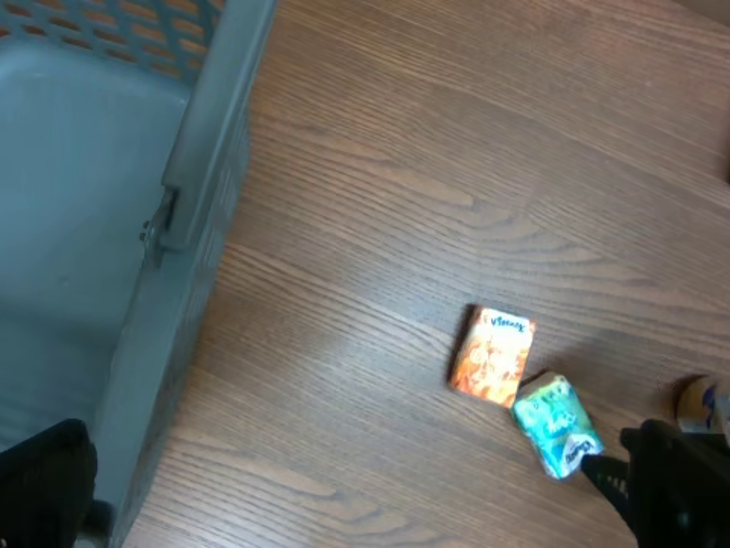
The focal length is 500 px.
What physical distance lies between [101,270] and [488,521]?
0.396 m

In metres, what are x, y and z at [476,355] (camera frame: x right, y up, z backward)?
(0.092, -0.068, -0.416)

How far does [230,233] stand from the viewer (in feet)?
1.391

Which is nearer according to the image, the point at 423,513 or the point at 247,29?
the point at 247,29

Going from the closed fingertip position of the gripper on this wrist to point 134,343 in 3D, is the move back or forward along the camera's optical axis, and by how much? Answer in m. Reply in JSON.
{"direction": "forward", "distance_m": 0.060}

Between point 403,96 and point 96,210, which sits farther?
point 403,96

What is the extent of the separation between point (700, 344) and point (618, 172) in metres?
0.176

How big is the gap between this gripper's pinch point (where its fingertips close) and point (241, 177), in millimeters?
338

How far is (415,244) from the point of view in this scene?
0.443 m

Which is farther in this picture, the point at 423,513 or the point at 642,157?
the point at 642,157

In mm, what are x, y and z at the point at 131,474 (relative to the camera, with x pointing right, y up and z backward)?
(-76, -65, -155)

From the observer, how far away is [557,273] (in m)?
0.457

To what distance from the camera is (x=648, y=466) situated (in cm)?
8.1

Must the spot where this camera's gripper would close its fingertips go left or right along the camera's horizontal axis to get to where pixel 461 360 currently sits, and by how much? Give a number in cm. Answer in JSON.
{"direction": "right", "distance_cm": 8.6}

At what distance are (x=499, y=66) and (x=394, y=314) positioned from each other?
24.8 centimetres

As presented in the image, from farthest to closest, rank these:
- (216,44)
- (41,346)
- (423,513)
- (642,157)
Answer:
(642,157), (423,513), (41,346), (216,44)

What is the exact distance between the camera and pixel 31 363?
38.3cm

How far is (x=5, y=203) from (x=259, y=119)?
0.724 ft

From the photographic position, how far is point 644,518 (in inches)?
3.39

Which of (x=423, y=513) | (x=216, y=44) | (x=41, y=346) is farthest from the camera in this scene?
(x=423, y=513)

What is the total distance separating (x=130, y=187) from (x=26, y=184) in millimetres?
84

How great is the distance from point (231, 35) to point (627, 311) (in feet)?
1.416

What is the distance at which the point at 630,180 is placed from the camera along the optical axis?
469mm

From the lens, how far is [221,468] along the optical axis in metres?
0.414

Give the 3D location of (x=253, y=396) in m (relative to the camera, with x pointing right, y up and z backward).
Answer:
(-0.097, -0.105, -0.420)

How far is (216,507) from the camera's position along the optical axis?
16.24 inches

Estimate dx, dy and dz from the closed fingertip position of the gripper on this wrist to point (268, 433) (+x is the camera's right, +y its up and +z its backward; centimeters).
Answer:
(-7.7, -10.3, -32.5)
